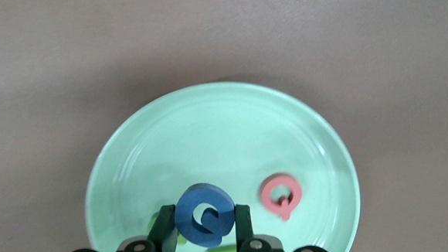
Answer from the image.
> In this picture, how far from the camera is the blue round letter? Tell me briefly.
From where the picture was taken, the blue round letter is about 15.1 cm away.
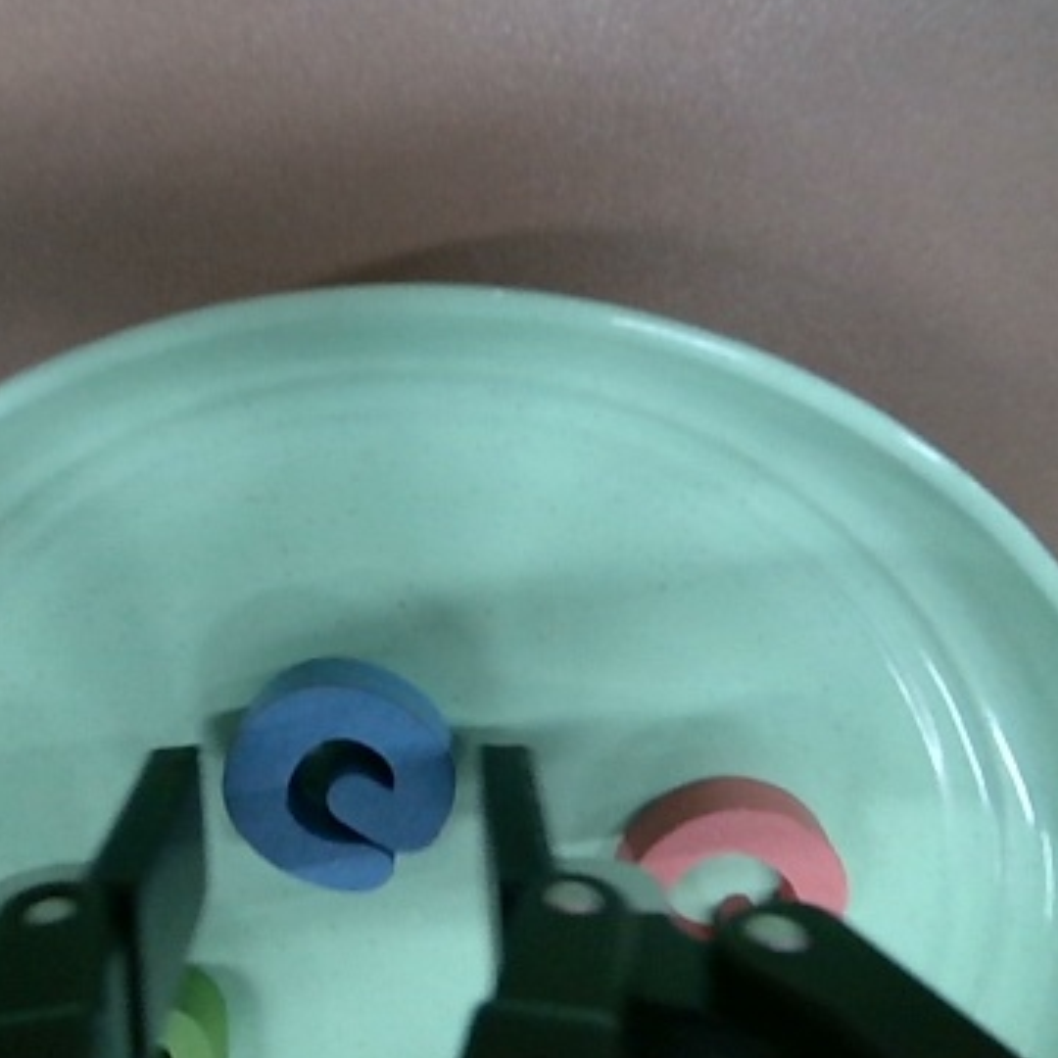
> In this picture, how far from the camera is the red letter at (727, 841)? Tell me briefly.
From where the picture was taken, the red letter at (727, 841) is about 15.7 cm away.
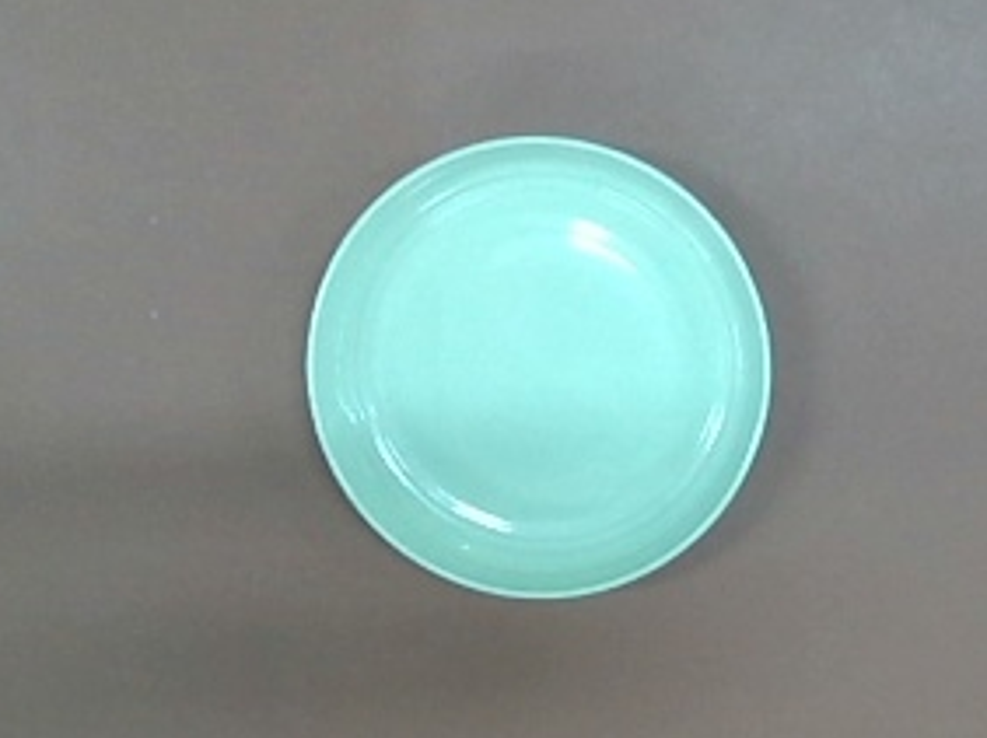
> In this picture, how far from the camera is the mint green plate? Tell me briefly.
From where the picture was taken, the mint green plate is about 60.0 cm away.
